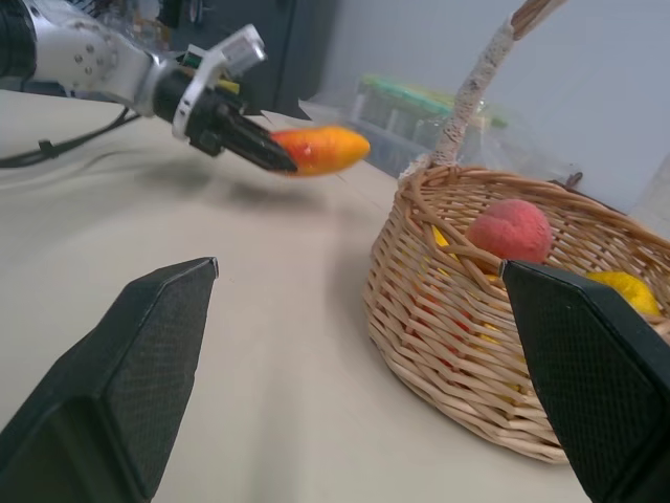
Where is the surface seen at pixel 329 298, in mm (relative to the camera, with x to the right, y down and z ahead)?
(0, 37, 317)

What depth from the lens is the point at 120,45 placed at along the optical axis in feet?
1.098

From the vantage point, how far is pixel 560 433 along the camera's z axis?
0.249 feet

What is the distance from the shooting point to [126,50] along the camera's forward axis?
338 millimetres

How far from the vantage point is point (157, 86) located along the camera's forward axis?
1.162 feet

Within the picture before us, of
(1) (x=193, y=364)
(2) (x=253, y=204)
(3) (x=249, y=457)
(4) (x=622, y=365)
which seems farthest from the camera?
(2) (x=253, y=204)

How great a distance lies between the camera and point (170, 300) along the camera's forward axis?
0.073 metres

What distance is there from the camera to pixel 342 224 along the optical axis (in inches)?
17.09

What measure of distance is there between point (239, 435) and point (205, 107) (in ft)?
0.878

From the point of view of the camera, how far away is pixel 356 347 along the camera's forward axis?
27.7cm

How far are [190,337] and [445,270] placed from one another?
15.9 cm

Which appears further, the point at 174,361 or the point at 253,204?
the point at 253,204

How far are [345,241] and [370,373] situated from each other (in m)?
0.168

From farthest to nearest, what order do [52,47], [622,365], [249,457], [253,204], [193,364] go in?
[253,204], [52,47], [249,457], [193,364], [622,365]

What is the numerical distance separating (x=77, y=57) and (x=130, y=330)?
33.8 cm

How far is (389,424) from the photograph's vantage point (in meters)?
0.229

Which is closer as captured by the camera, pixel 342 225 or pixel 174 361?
pixel 174 361

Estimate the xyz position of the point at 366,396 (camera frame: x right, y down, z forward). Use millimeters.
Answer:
(22, 86, 243)

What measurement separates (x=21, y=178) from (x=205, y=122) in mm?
163

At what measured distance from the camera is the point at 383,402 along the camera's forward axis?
9.50 inches

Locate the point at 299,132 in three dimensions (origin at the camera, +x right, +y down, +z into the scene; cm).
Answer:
(-2.8, -11.0, 39.2)

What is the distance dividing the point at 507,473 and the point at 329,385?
0.345 feet
